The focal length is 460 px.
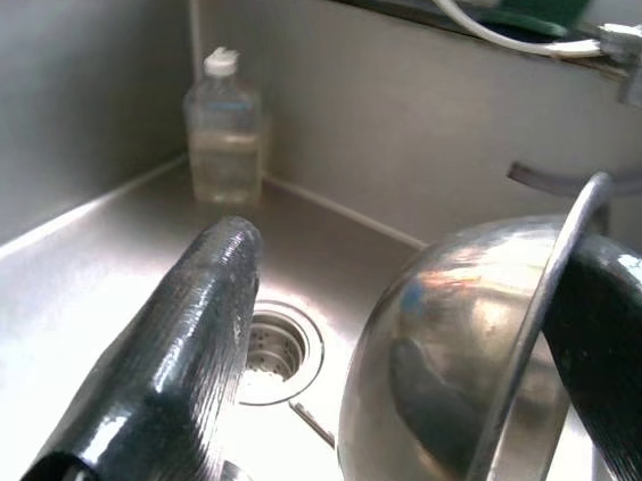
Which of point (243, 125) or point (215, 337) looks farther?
point (243, 125)

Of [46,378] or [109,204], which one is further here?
[109,204]

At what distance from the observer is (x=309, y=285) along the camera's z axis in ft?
1.449

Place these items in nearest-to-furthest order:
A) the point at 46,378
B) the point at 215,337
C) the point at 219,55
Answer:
the point at 215,337
the point at 46,378
the point at 219,55

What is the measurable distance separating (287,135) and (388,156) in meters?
0.126

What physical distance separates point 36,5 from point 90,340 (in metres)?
0.275

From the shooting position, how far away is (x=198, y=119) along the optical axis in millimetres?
464

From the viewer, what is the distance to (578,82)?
1.096 ft

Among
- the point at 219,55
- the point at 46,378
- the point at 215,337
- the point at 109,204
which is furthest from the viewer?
the point at 109,204

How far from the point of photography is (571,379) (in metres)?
0.079

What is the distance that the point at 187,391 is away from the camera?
2.24 inches

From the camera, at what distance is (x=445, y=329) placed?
0.082m

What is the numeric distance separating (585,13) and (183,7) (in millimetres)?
383

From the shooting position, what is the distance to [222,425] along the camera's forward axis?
2.75 inches

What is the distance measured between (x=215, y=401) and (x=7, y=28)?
1.368ft

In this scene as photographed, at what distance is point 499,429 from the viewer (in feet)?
0.222

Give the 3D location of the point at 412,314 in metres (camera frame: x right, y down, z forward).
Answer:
(0.018, 0.015, 0.090)

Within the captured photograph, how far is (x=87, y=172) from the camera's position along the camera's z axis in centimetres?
46.8

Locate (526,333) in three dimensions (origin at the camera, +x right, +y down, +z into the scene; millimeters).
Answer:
(33, 15, 73)

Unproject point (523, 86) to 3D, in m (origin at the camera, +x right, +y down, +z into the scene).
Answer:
(0.160, -0.122, 0.356)

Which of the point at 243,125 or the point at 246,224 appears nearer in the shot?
the point at 246,224

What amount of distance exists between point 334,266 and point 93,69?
29.6 centimetres

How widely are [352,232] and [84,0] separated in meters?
0.331
